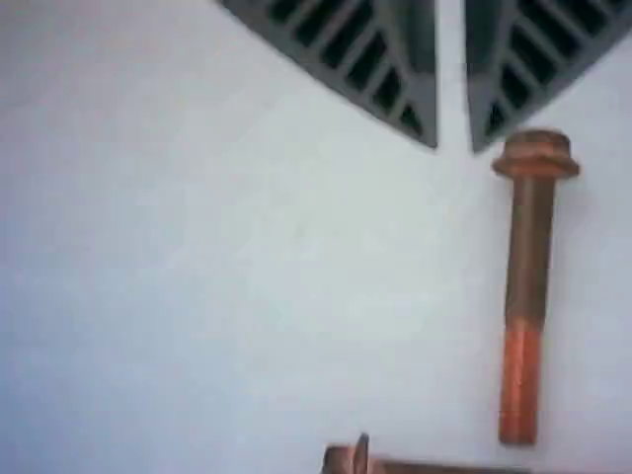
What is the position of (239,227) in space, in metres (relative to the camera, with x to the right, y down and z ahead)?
(-0.042, -0.005, 0.247)

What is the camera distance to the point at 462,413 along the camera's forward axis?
10.26 inches

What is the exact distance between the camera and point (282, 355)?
26.0 centimetres

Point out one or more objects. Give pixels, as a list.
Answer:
- bolt (524, 285)

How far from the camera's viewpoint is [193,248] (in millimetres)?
251

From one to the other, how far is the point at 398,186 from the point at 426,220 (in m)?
0.024

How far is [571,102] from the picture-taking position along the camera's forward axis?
227mm

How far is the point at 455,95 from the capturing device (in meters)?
0.229

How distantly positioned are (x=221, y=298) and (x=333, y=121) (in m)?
0.117

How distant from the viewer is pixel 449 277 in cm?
24.7

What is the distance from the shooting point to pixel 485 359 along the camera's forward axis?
254 millimetres

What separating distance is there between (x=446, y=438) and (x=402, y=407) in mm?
33

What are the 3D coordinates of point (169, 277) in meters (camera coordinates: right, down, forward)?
(-0.084, 0.024, 0.255)

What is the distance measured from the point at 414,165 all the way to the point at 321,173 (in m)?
0.049

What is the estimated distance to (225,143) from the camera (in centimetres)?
23.7
